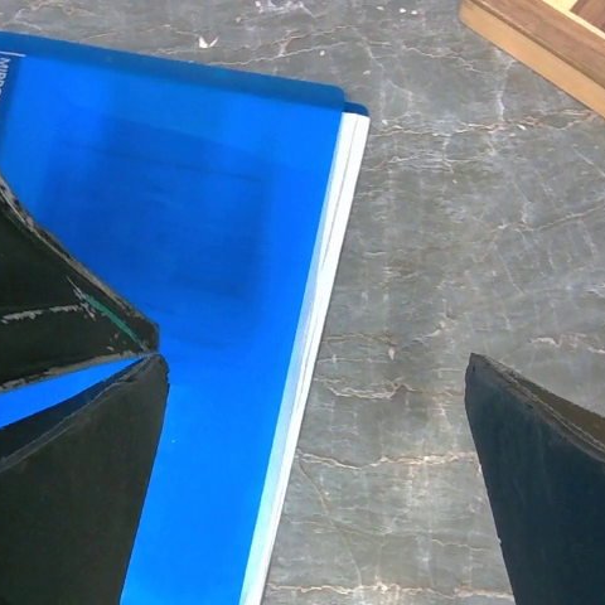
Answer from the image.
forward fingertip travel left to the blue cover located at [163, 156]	0.194 meters
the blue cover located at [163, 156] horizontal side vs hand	left
